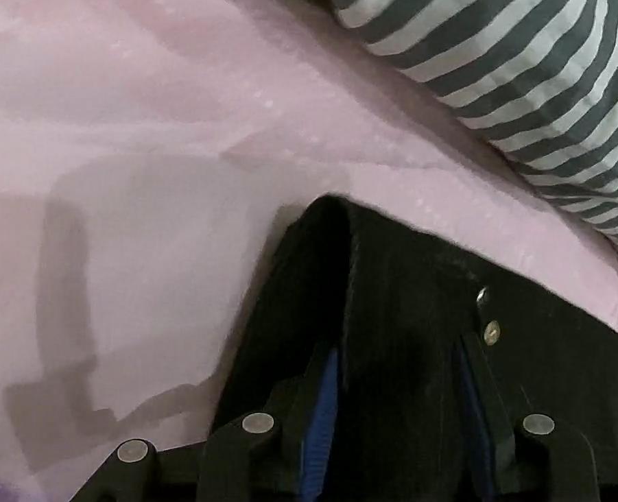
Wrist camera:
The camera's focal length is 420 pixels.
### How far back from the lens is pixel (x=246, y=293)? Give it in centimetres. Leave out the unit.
13.1

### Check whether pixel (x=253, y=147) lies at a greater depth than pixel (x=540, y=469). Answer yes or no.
yes

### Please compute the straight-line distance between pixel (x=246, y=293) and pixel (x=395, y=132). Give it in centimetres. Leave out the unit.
9.3

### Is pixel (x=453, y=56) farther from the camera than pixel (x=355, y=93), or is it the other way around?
pixel (x=355, y=93)

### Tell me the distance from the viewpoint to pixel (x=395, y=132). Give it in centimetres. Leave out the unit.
17.0

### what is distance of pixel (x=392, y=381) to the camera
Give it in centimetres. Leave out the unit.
13.8

